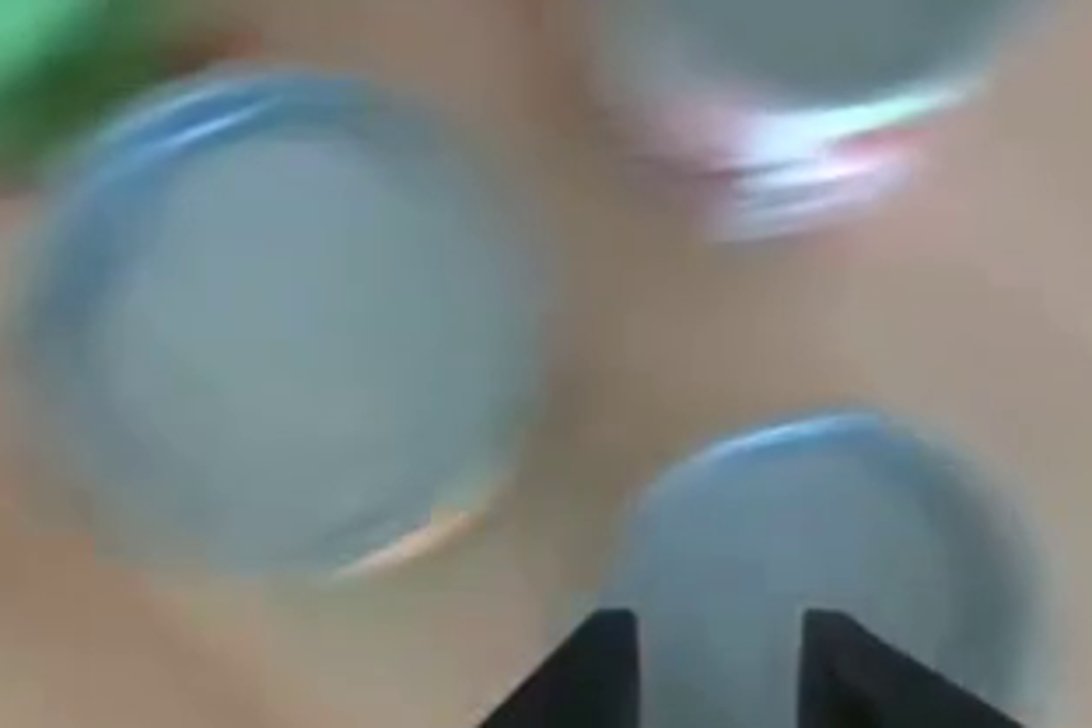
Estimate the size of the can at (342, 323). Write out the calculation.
Actual span ≈ 6.3 cm
Opposite edges: (15, 323), (537, 323)
Apparent span = 537 - 15 = 522 px
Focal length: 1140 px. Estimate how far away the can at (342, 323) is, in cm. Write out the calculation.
Distance = focal length × actual span / apparent span = 1140 × 6.3 / 522 = 13.8 cm
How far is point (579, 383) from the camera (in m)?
0.20
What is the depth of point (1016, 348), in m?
0.20
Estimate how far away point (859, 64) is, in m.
0.15
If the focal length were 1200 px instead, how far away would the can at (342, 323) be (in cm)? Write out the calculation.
Distance = focal length × actual span / apparent span = 1200 × 6.3 / 522 = 14.5 cm
